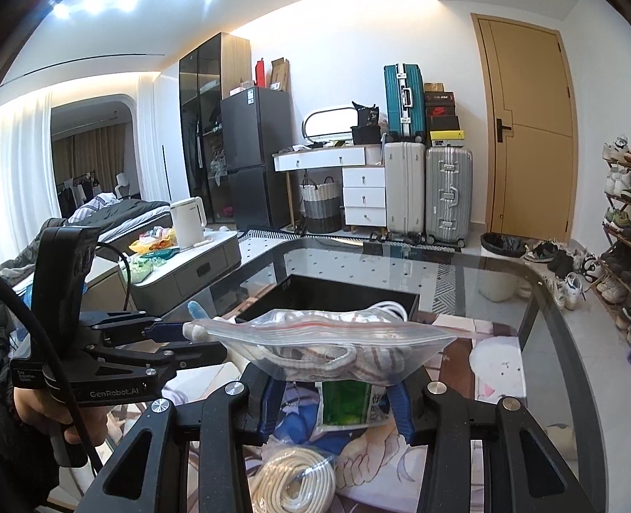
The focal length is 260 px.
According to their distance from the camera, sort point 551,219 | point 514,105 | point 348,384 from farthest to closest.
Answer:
1. point 551,219
2. point 514,105
3. point 348,384

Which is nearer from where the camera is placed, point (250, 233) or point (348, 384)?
point (348, 384)

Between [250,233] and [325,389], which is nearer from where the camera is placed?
[325,389]

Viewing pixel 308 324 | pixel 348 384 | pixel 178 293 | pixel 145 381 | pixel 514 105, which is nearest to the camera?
pixel 308 324

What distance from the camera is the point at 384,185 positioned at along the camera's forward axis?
6.145ft

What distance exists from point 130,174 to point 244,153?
2616 millimetres

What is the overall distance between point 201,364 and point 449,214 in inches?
73.78

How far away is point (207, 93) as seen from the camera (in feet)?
7.61

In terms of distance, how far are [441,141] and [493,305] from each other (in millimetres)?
1674

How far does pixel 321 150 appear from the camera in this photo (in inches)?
78.13

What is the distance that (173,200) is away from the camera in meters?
3.12

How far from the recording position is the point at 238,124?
219.5 centimetres

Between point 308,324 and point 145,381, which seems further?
point 145,381

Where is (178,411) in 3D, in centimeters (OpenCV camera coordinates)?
(-4.7, 5.0, 6.5)

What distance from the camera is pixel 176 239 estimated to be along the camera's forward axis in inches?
45.58

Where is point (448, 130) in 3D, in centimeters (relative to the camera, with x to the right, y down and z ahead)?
(95.2, -95.0, 155.4)

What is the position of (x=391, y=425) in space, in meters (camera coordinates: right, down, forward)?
(0.069, 0.159, 0.198)

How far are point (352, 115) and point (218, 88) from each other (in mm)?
1523

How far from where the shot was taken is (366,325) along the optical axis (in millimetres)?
83

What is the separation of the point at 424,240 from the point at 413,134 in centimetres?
81.7

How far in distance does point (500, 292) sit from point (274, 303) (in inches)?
16.47

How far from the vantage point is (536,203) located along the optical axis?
5.405 feet

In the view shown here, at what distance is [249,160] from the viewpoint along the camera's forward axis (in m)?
2.30
